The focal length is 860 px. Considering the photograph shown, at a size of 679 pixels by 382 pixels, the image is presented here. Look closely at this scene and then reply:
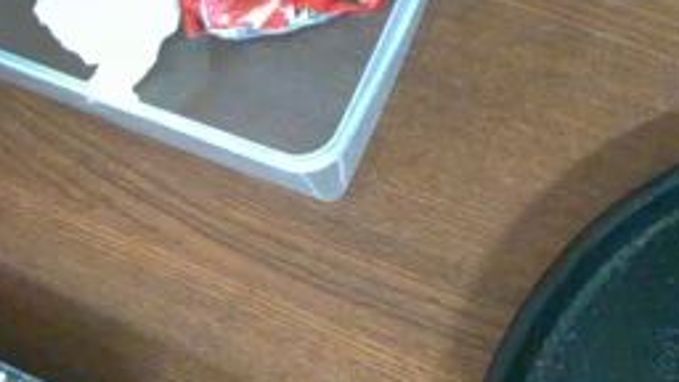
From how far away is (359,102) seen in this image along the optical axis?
341 millimetres

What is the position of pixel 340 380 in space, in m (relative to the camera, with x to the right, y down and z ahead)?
(0.000, 0.083, 0.398)

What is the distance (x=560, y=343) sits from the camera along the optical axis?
387 mm

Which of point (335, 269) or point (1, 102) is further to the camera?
point (1, 102)

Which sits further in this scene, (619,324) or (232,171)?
(232,171)

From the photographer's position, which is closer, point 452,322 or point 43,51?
point 452,322

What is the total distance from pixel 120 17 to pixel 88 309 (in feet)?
0.477

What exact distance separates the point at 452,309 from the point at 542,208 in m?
0.064

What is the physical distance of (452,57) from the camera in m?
0.435

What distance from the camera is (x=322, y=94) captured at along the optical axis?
433 millimetres

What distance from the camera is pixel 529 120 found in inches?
16.61

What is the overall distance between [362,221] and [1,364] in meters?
0.177

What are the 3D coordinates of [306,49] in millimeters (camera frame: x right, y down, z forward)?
(-17, -73, 439)

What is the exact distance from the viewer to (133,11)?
1.414 ft

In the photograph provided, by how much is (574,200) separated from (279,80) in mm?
155

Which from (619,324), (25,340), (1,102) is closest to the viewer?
(619,324)

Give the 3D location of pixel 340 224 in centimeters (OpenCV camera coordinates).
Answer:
(0.0, 1.5, 41.7)

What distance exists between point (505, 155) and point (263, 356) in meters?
0.148

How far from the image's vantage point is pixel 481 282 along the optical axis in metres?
0.403

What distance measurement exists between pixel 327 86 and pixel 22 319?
0.186 m

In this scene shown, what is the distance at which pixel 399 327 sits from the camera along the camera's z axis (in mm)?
402

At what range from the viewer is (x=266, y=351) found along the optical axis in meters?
0.405

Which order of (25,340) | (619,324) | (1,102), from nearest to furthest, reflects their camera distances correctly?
(619,324)
(25,340)
(1,102)
